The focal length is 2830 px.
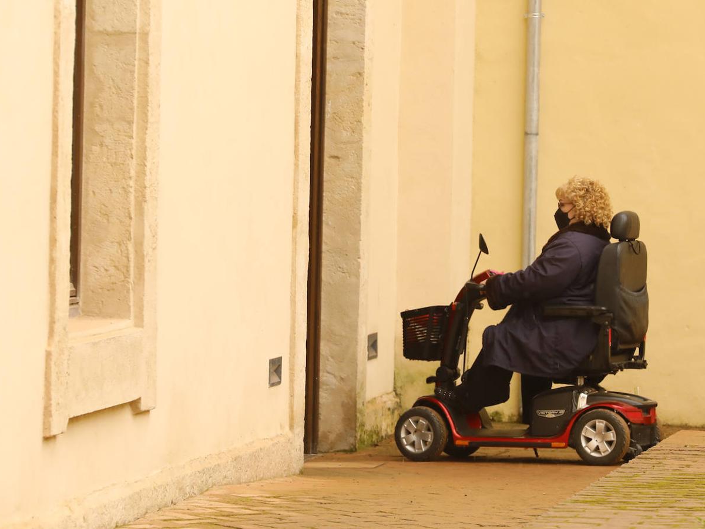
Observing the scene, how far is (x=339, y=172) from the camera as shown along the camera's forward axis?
65.8ft

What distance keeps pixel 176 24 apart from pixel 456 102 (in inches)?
390

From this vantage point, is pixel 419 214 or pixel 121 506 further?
pixel 419 214

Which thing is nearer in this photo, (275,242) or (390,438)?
(275,242)

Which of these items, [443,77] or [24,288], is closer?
[24,288]

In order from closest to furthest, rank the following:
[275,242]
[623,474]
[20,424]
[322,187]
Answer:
[20,424]
[623,474]
[275,242]
[322,187]

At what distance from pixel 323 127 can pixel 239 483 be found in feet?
19.9

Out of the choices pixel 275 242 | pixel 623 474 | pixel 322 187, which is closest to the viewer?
pixel 623 474

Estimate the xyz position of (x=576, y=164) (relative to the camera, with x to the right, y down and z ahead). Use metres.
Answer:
(1.85, -0.82, 23.38)

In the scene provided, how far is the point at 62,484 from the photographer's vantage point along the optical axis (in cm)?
1048

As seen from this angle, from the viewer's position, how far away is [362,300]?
66.1 feet

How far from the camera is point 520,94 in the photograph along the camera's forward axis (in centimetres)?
2365

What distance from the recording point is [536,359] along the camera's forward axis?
17.2m

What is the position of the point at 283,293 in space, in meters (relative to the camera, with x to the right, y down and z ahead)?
(-0.40, 0.17, 16.33)

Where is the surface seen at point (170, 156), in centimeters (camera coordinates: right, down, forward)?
(-81, -48, 1257)

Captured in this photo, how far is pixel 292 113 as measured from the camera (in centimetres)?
1663

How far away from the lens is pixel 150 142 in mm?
11944

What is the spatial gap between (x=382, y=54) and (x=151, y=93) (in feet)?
31.0

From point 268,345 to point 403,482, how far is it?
113 cm

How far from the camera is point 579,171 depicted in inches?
921

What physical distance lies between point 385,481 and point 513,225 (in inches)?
321

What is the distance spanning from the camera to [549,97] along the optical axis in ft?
77.0

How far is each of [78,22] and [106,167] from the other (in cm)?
70
